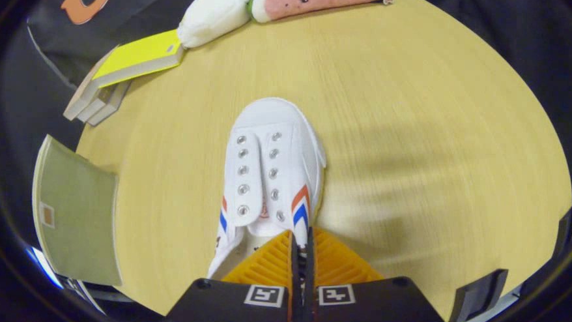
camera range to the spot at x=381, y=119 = 186 millimeters.
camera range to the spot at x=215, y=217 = 213 millimeters.
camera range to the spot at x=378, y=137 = 181 millimeters.
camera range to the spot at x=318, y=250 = 118 millimeters.
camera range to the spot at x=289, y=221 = 143 millimeters.
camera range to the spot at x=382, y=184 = 164 millimeters.
